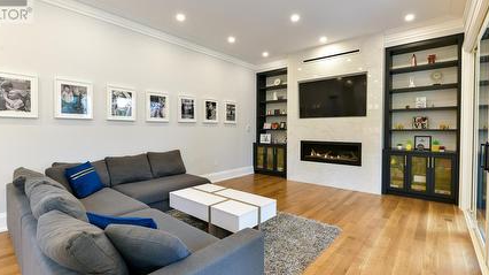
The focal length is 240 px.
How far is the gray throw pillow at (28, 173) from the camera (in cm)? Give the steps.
Opposite edges: (18, 189), (40, 172)
Actual size ≈ 27.4 cm
Apparent size = √((40 - 18)² + (189 - 172)²) = 28 px
Depth = focal length × actual size / apparent size = 240 × 27.4 / 28 = 234.9 cm
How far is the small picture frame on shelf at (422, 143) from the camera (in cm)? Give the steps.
Opposite edges: (414, 142), (431, 142)
Actual size ≈ 32.7 cm
Apparent size = 431 - 414 = 17 px
Depth = focal length × actual size / apparent size = 240 × 32.7 / 17 = 461.6 cm
